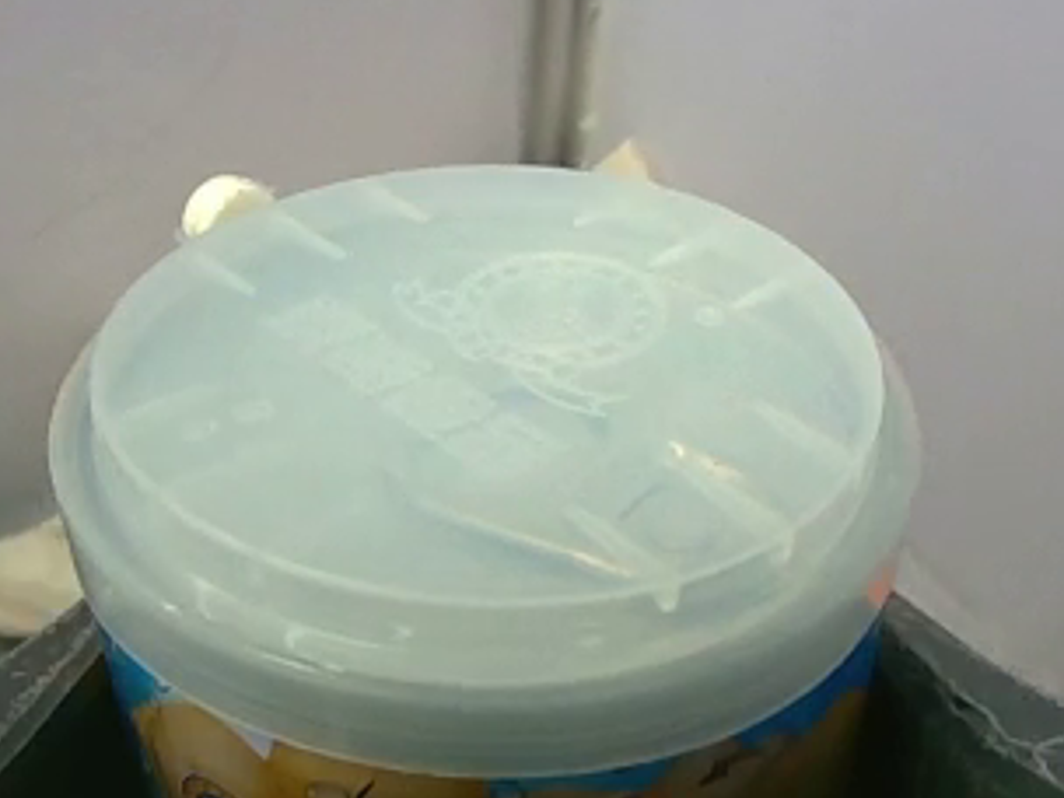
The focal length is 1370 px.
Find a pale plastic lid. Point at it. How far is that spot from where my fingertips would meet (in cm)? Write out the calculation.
Where the fingertips would meet: pixel (501, 600), depth ~ 14.9 cm
Pale plastic lid: pixel (491, 474), depth ~ 9.3 cm
Ahead = object depth - fingertip depth = 9.3 - 14.9 = -5.6 cm
Right of the fingertips ~ 0.0 cm
Down from the fingertips ~ -1.5 cm
Straight-line distance = sqrt(ahead**2 + right**2 + down**2) = sqrt((-5.6)**2 + 0.0**2 + (-1.5)**2) = 5.8 cm
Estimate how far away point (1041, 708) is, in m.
0.101
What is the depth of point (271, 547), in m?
0.088
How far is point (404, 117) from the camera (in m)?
0.785
